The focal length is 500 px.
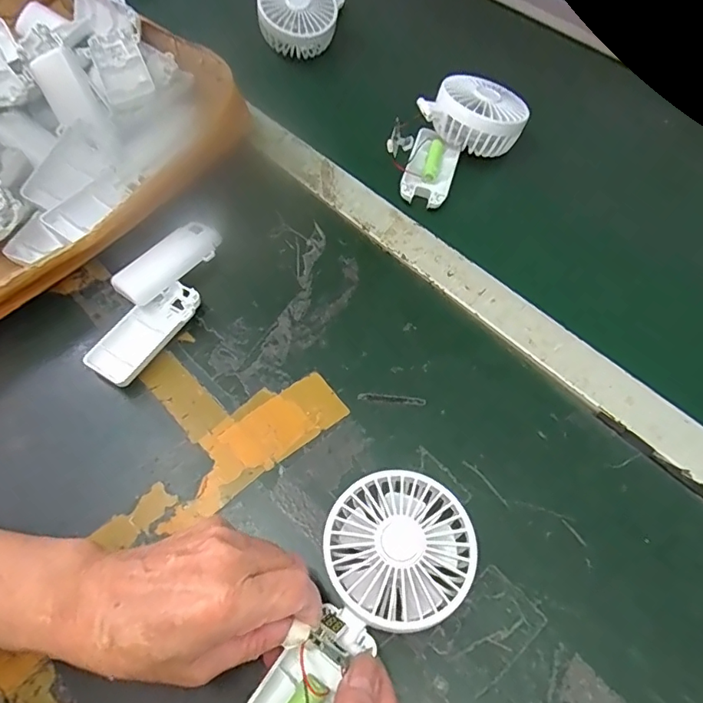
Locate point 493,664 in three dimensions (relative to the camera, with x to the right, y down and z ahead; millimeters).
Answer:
(86, 188, 300)

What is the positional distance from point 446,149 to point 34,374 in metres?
0.425

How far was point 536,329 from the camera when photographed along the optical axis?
401 millimetres

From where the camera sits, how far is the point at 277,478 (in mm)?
353

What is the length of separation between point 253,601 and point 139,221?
33.7 centimetres

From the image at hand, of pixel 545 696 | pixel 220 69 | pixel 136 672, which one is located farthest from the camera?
pixel 220 69

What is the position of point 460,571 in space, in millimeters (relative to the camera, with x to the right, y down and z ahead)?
(62, 125, 284)

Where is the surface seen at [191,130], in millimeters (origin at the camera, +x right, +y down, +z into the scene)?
(-152, -209, 475)

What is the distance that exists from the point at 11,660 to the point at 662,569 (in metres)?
0.409

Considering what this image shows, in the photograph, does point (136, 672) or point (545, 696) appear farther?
point (545, 696)

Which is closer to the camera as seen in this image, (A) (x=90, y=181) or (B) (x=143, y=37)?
(A) (x=90, y=181)

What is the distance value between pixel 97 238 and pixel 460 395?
0.315m

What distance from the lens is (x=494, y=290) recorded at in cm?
42.3

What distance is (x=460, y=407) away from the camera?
0.380 metres

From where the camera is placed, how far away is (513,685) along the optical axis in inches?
11.62

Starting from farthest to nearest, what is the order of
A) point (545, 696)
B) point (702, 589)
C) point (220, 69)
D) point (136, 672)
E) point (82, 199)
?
point (220, 69)
point (82, 199)
point (702, 589)
point (545, 696)
point (136, 672)

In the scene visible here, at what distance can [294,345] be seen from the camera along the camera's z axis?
40.3 centimetres

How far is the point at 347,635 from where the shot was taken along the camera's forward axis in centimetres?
27.8

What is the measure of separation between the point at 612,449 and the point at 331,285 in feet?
0.829

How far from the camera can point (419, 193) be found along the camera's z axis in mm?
477

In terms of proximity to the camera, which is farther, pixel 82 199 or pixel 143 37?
pixel 143 37

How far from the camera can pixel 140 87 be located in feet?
1.590

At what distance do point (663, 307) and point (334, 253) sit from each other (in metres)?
0.462
